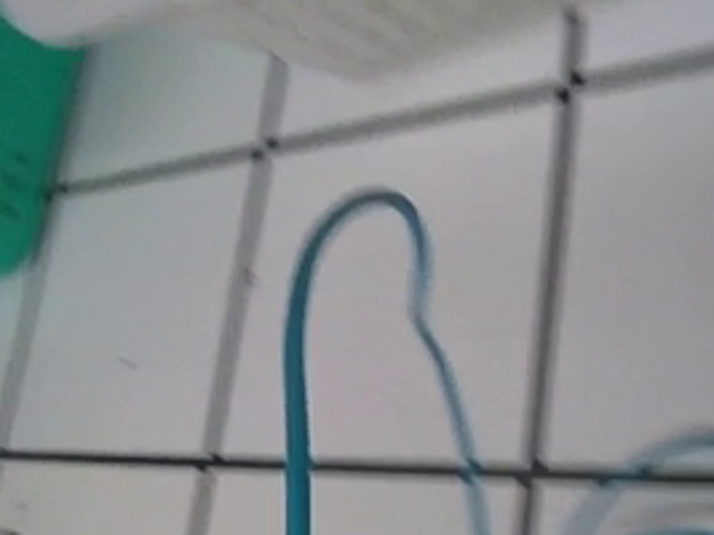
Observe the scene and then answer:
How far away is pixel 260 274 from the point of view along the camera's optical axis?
1.034ft

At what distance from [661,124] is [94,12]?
133 mm

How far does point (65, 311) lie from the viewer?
14.19 inches

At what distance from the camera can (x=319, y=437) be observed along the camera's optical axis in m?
0.282

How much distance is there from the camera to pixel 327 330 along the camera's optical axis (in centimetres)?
29.3

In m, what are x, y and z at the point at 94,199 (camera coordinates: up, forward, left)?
(0.024, 0.374, 0.094)

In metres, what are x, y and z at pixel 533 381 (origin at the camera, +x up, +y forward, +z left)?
(-0.027, 0.253, -0.041)

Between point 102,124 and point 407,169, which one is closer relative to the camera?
point 407,169

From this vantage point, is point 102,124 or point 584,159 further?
point 102,124

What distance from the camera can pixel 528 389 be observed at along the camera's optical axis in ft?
0.830

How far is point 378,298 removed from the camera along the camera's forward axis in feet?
0.944

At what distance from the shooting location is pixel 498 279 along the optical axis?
0.269m

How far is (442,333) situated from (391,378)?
18 mm

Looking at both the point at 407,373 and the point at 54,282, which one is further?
the point at 54,282

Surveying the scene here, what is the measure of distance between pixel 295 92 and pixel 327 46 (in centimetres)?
5.9

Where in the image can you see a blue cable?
[290,496]

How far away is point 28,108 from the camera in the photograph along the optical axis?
1.238ft

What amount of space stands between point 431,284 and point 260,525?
3.12 inches
